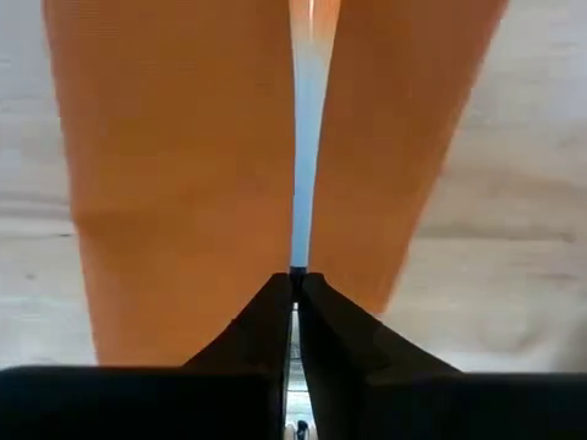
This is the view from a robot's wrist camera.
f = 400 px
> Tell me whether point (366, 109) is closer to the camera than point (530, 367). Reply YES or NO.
YES
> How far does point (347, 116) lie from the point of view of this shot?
about 12.7 centimeters
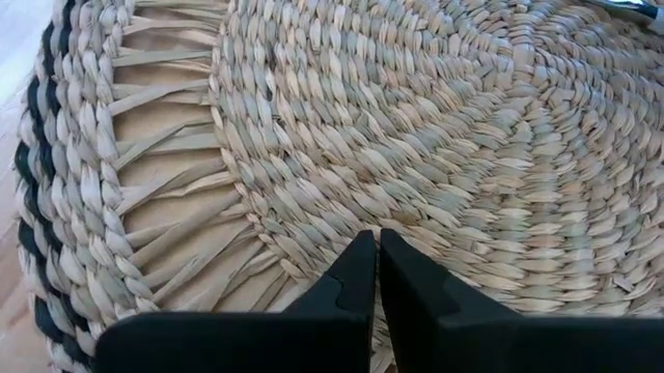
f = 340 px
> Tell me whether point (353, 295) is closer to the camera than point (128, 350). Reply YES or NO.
NO
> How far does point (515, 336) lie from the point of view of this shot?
about 3.9 centimeters
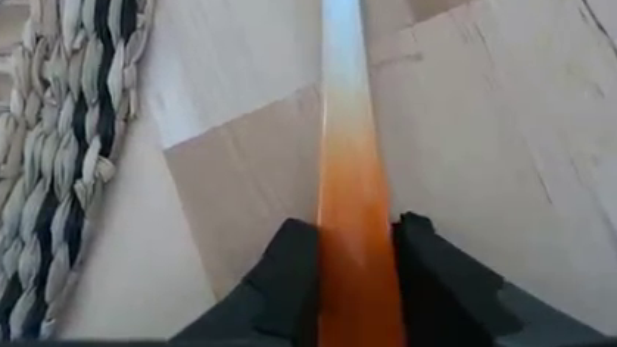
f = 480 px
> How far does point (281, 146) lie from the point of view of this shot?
about 9.9 centimeters
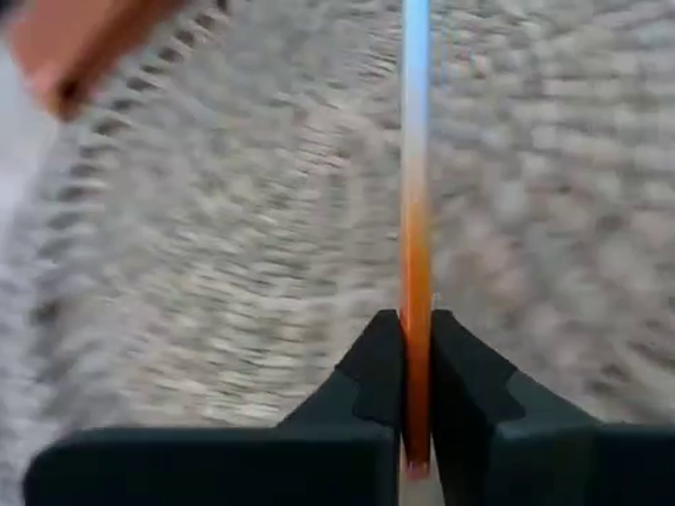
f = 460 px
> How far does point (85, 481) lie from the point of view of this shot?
about 3.5 centimeters
